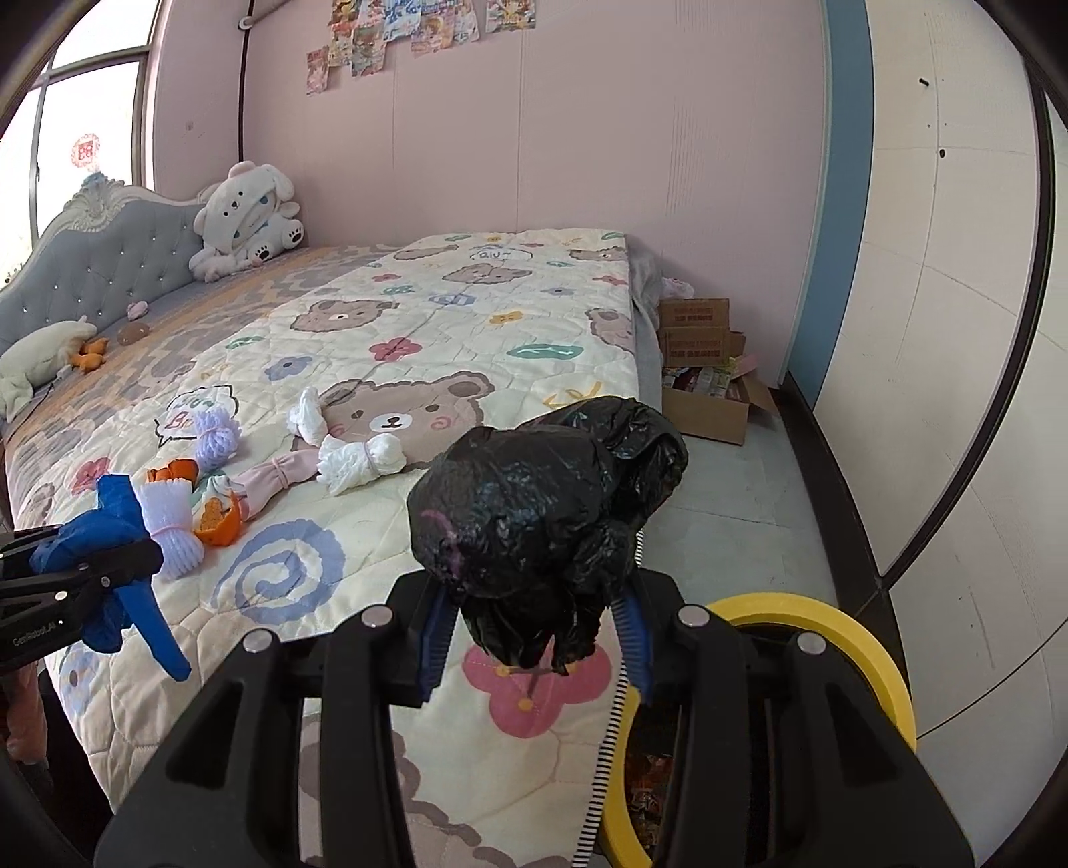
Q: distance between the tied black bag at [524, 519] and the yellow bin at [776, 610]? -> About 30.5 centimeters
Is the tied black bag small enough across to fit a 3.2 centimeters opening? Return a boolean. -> False
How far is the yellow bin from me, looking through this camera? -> About 27.1 centimeters
